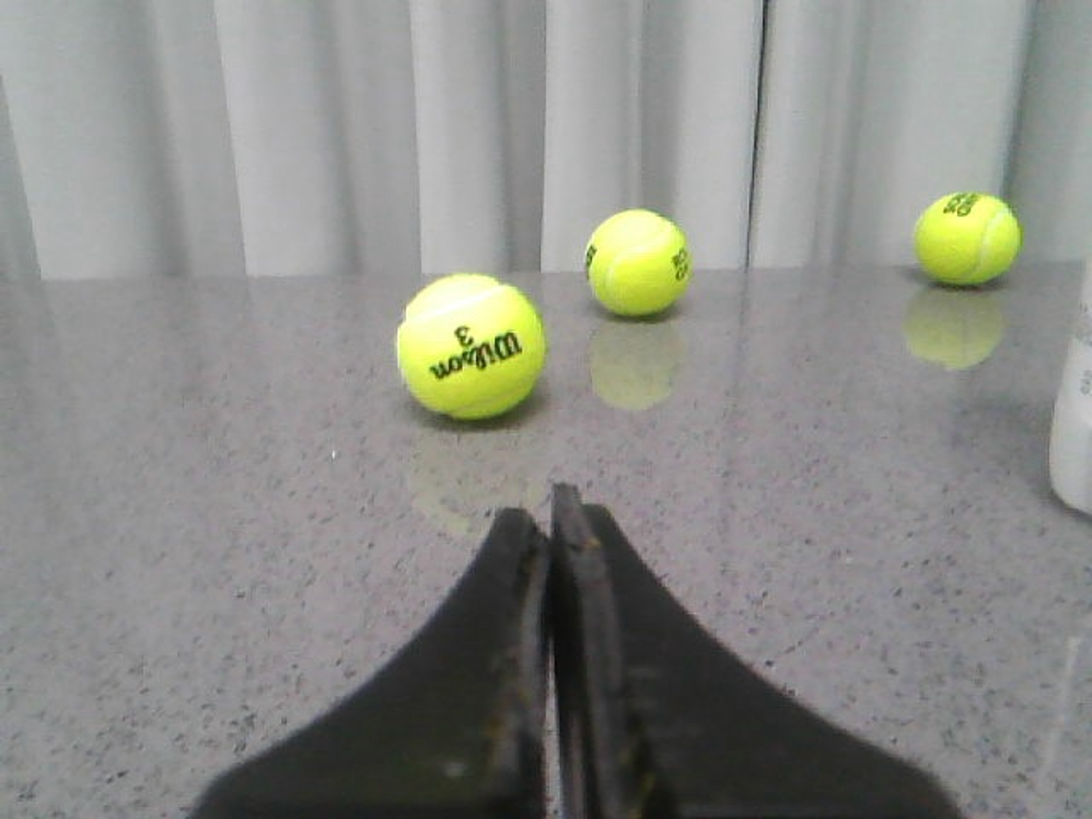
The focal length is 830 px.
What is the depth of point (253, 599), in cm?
27.6
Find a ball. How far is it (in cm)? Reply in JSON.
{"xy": [470, 347], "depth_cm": 37.3}
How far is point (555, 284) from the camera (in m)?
0.646
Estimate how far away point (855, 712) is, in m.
0.222
